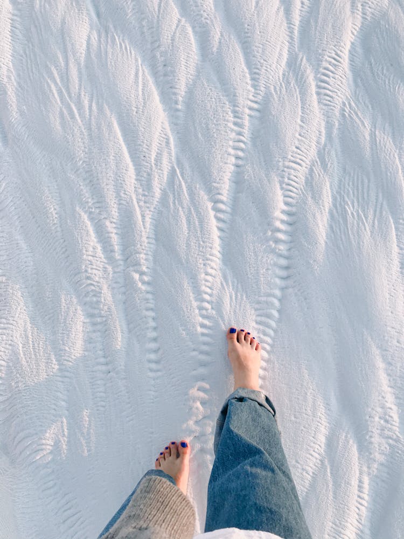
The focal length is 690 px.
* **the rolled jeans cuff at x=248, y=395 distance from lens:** 226 cm
